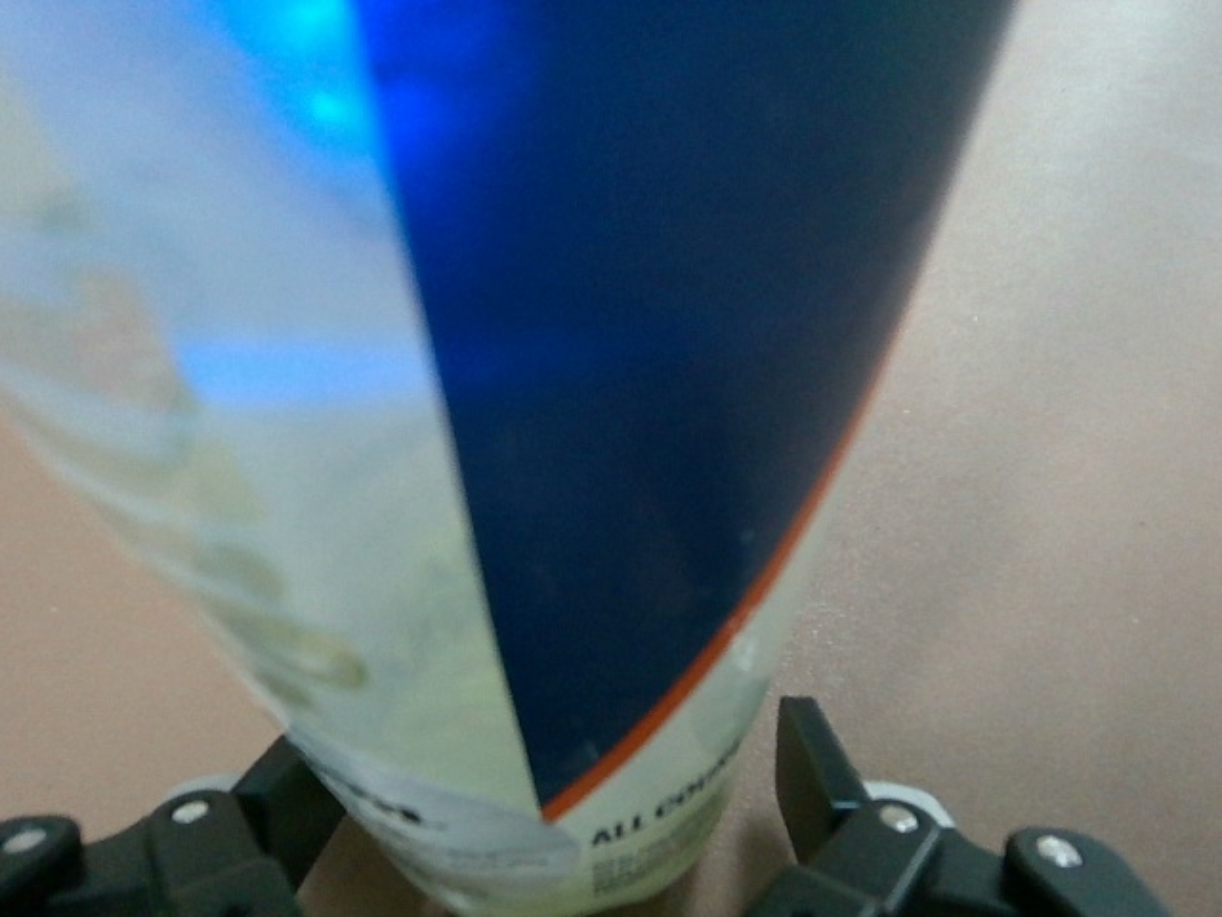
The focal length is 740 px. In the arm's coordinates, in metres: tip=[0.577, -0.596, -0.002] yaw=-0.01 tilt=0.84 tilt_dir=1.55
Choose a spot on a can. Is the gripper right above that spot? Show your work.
Can: pixel (629, 384)
Spot straight below the gripper: (570, 746)
Offset right in the picture ≈ 0.012 m
Offset up in the picture ≈ -0.005 m, after correcting for the viewing angle (in raw pixels, the point is above the landing spot)
Picture right, in the arm's axes = (cos(yaw), sin(yaw)) = (cos(-0.01), sin(-0.01)) = (1.000, -0.010)
Picture up, in the arm's axes = (-sin(yaw), cos(yaw)) = (0.010, 1.000)
Move = offset right × picture right + offset up × picture up = 0.012 × (1.000, -0.010) + (-0.005) × (0.010, 1.000) = (0.012, -0.005) m
Goal = tip + move = (0.577, -0.596) + (0.012, -0.005) = (0.589, -0.601) m
Length of the move = √(0.012² + (-0.005)²) = 0.013 m
Lined up (within 0.02 m)? 0.013 < 0.02, so yes
